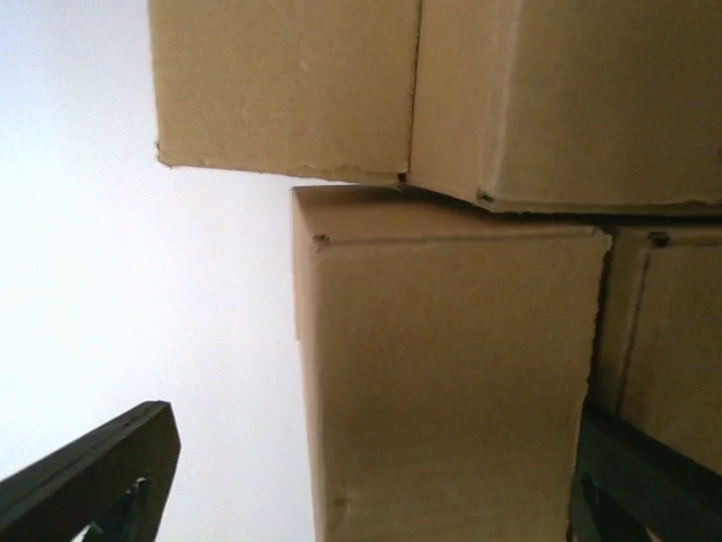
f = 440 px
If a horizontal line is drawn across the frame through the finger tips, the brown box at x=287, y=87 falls above it.
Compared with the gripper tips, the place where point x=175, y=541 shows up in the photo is lower.
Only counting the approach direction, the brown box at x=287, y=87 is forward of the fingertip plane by 3.8 cm.
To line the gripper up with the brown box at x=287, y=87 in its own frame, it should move 1.9 cm to the left and 6.7 cm up.
